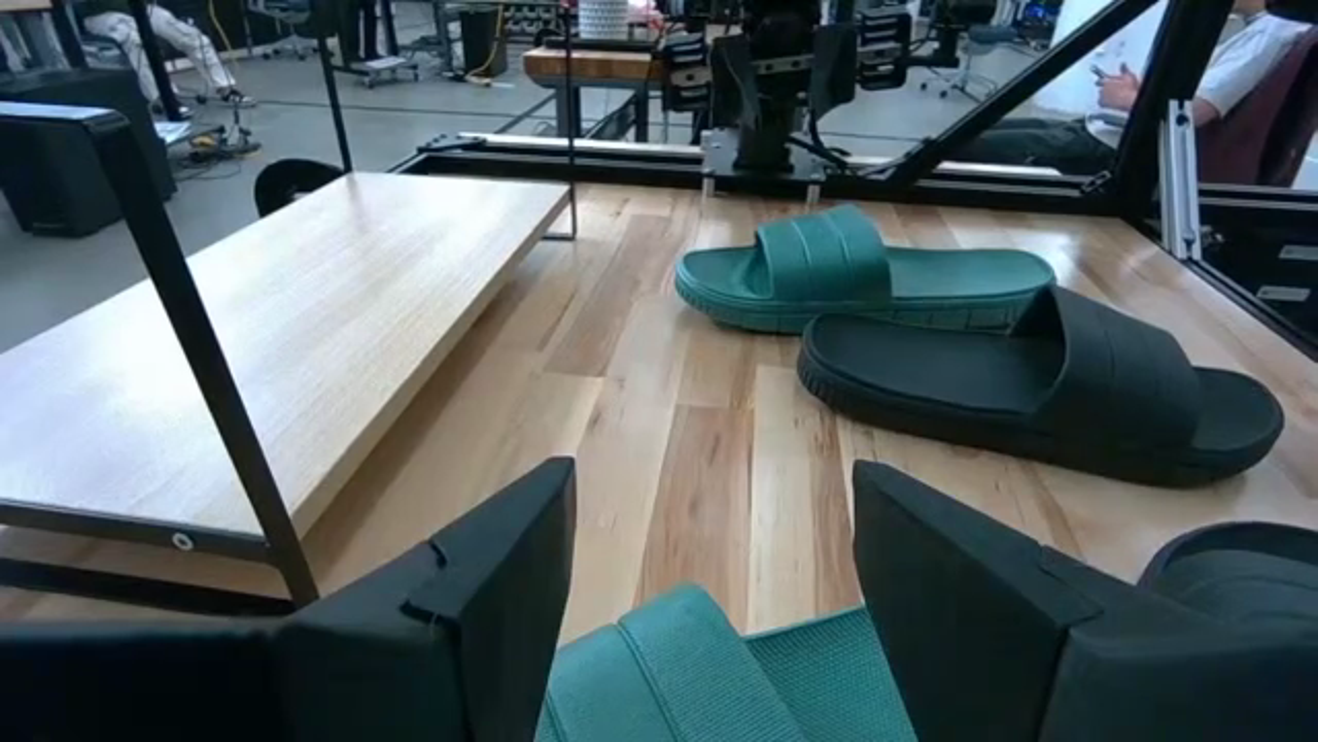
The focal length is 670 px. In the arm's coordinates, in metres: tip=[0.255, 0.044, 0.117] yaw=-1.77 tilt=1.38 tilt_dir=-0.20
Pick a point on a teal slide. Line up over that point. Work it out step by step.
Teal slide: at (721, 691)
Where the gripper would land: below the image
Offset right in the image ~ 0.006 m
Offset up in the image ~ 0.025 m
Image right, in the arm's axes = (cos(yaw), sin(yaw)) = (cos(-1.77), sin(-1.77)) = (-0.198, -0.980)
Image up, in the arm's axes = (-sin(yaw), cos(yaw)) = (0.980, -0.198)
Move = offset right * image right + offset up * image up = 0.006 * (-0.198, -0.980) + 0.025 * (0.980, -0.198) = (0.023, -0.011) m
New position = tip + move = (0.255, 0.044) + (0.023, -0.011) = (0.278, 0.033) m
Length of the move = sqrt(0.023**2 + (-0.011)**2) = 0.025 m
Already lined up (within 0.02 m)? 0.025 >= 0.02, so no
